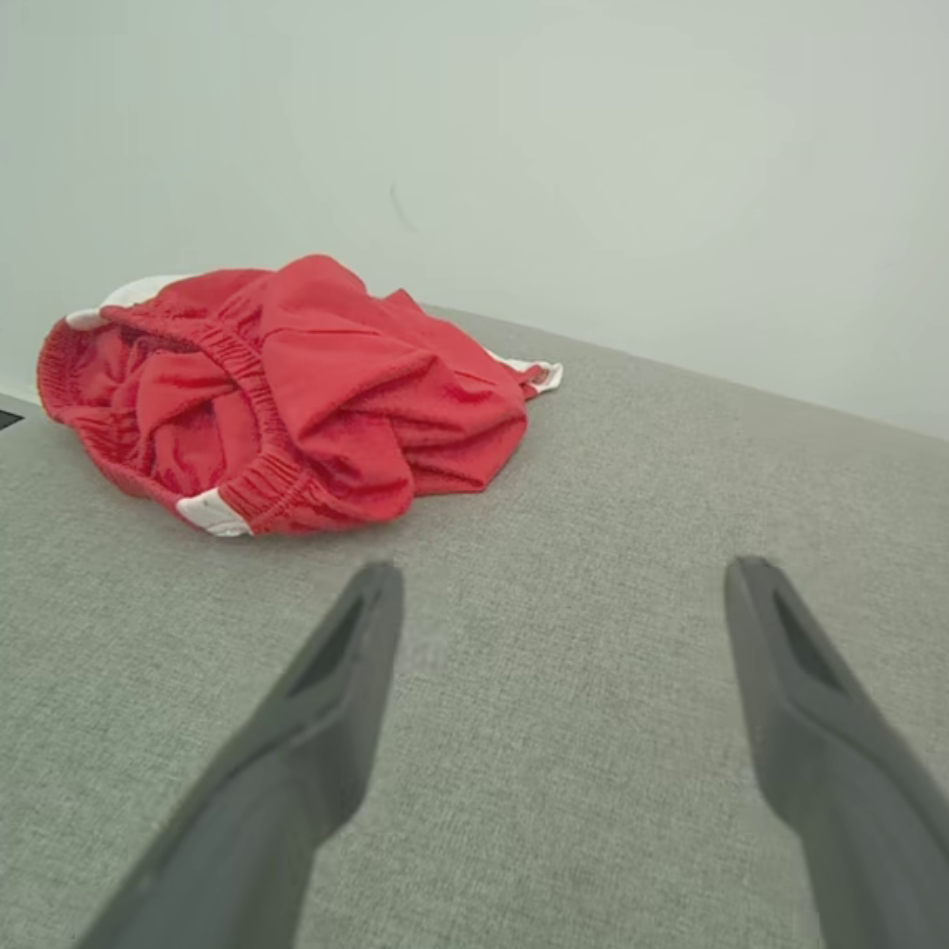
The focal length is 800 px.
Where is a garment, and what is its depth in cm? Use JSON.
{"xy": [268, 396], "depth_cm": 30.5}
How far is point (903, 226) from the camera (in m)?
0.585
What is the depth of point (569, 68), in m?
0.584
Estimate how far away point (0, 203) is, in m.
0.732
